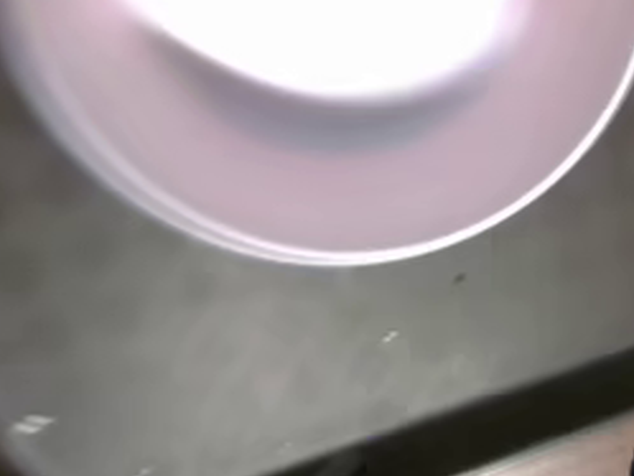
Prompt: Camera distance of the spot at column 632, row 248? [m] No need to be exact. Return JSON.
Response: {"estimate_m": 0.22}

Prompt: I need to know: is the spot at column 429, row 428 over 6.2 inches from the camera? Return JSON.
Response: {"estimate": true}

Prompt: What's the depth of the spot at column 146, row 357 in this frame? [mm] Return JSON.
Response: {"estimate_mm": 220}

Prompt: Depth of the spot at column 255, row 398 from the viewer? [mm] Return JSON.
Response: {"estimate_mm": 226}

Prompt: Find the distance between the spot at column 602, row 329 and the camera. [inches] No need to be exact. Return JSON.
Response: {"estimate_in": 9}

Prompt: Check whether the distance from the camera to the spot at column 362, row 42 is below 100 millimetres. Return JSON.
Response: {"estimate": false}

